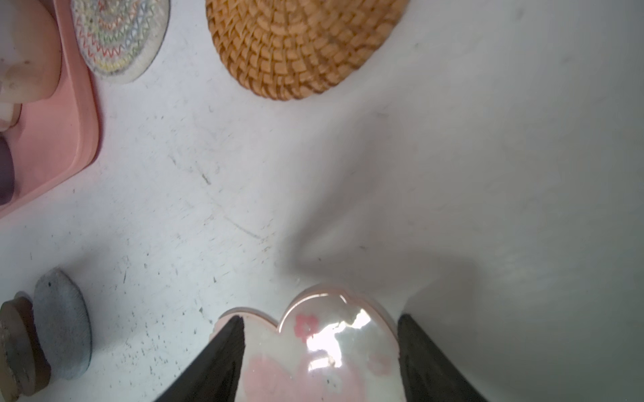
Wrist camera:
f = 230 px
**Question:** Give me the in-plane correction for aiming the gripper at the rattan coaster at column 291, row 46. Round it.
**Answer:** 1 centimeter to the left, 10 centimeters up.

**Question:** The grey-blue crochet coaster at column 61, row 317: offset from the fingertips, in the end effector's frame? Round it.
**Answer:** Go 25 centimeters to the left, 11 centimeters down and 9 centimeters forward.

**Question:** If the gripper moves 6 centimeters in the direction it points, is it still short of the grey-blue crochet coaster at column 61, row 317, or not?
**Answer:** Yes.

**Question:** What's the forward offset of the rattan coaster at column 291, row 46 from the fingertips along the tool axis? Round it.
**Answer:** 6 centimeters.

